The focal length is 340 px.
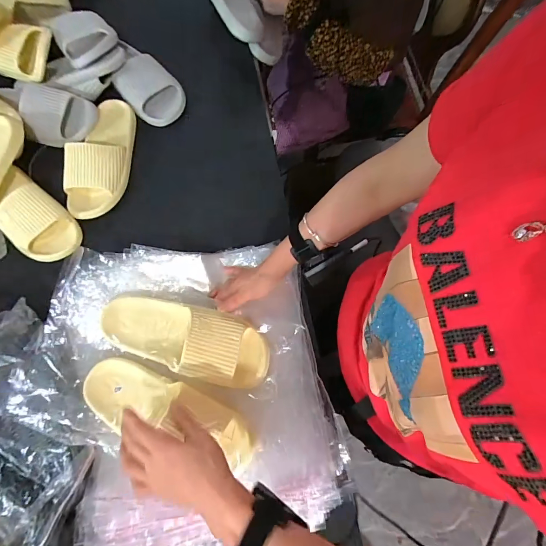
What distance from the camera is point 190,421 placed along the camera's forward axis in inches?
14.49

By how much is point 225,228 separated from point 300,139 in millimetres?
434

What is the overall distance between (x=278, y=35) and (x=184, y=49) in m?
0.603

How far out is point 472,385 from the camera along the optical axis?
19.6 cm

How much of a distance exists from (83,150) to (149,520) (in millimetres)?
619

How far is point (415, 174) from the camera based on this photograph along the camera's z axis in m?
0.351

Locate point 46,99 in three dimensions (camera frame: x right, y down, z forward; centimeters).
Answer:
(-44.8, -34.3, 67.6)

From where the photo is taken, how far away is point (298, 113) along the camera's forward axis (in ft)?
3.351

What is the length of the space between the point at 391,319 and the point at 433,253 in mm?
60

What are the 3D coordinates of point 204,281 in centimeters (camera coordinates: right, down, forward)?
(-11.9, 1.5, 58.8)

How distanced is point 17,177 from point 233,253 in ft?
1.516

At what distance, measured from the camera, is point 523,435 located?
6.73 inches

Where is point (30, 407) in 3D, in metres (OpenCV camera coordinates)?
(-0.332, 0.184, 0.464)

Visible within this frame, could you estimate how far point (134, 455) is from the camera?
0.348m

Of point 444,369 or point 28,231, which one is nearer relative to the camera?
point 444,369

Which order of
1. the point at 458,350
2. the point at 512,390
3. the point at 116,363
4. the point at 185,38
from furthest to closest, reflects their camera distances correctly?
the point at 185,38
the point at 116,363
the point at 458,350
the point at 512,390

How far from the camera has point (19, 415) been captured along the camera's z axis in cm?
46.5

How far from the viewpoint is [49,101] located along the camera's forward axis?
67.6cm

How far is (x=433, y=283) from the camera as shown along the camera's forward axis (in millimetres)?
224

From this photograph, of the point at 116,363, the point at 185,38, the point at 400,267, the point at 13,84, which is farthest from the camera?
the point at 185,38

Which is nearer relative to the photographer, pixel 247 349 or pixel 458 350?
pixel 458 350

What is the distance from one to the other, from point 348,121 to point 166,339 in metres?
0.927

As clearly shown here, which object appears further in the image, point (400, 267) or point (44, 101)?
point (44, 101)
